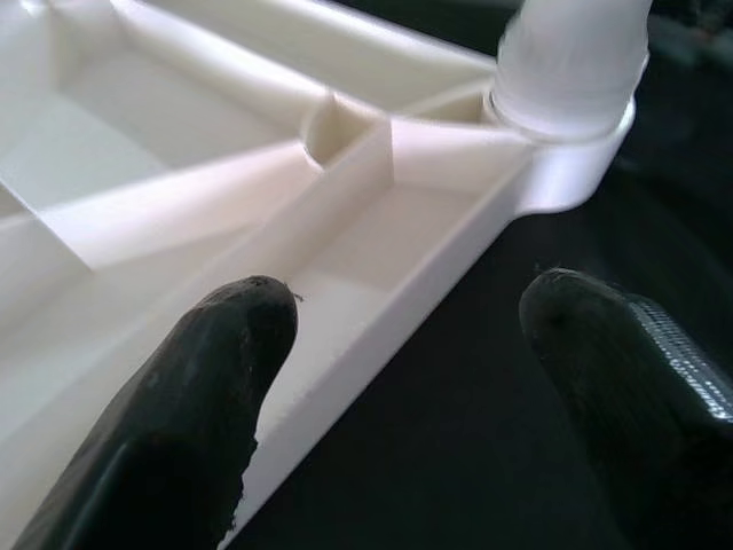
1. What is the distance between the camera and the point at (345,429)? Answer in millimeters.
Close to 156 mm.
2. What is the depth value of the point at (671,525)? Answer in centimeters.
6.1 cm, roughly.
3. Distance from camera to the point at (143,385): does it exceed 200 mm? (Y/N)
N
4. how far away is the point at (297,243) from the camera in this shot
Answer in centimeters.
18.2 cm from the camera.
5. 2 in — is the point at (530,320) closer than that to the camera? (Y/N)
N
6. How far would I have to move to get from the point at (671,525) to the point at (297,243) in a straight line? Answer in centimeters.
The distance is about 14.6 cm.
